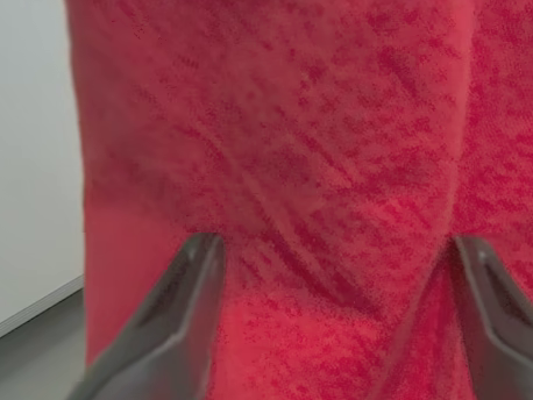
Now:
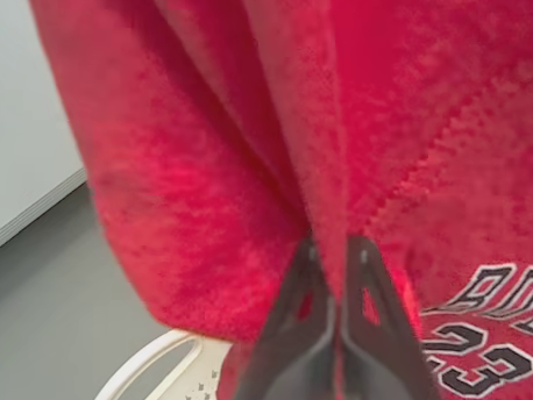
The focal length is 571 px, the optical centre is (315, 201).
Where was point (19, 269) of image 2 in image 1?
out of view
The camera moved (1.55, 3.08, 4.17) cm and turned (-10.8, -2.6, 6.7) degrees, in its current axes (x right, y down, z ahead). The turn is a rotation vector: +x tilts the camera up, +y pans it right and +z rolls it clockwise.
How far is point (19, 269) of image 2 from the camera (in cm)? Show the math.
Same point in image 1: out of view, so can't triangulate
Depth: about 64.6 cm
